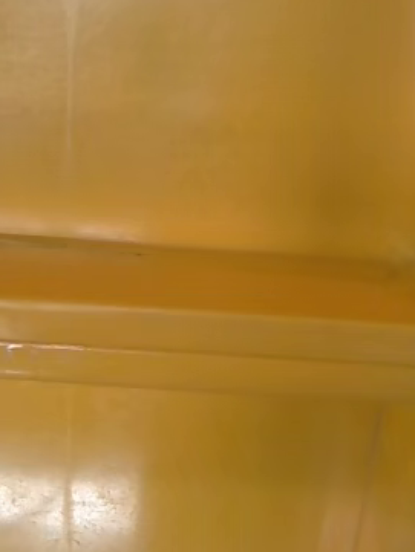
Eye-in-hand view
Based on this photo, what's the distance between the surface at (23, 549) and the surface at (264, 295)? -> ~198 millimeters
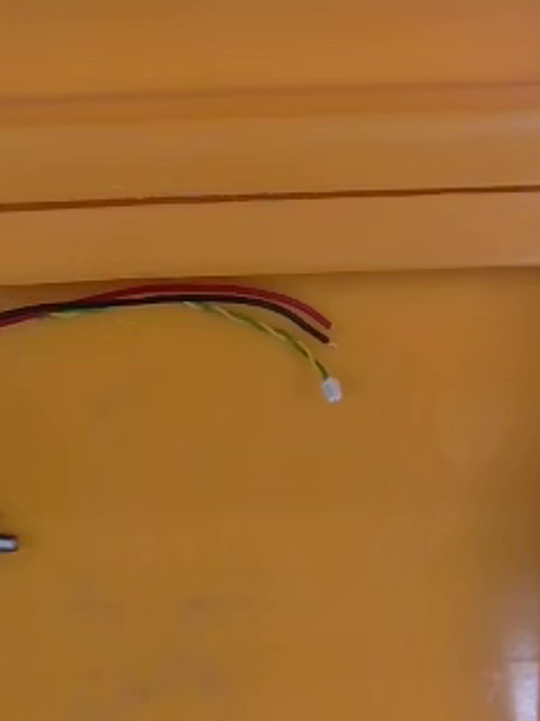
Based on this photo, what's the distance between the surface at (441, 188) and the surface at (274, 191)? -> ~34 millimeters
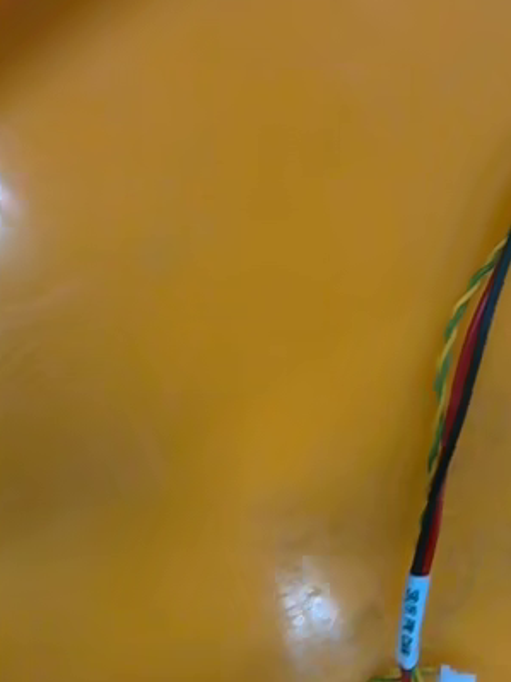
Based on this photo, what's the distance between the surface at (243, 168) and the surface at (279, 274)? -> ~19 millimeters
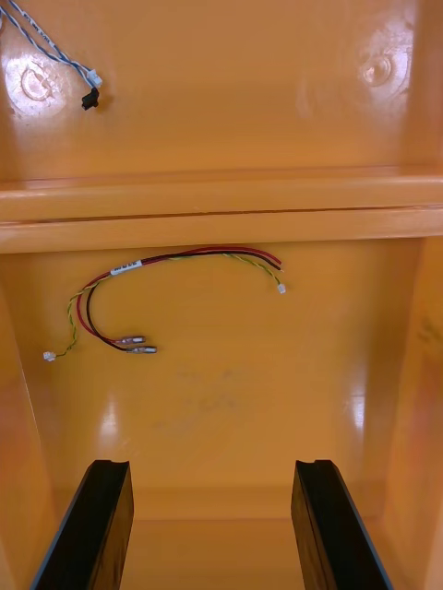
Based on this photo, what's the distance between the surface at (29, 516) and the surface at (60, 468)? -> ~40 millimeters
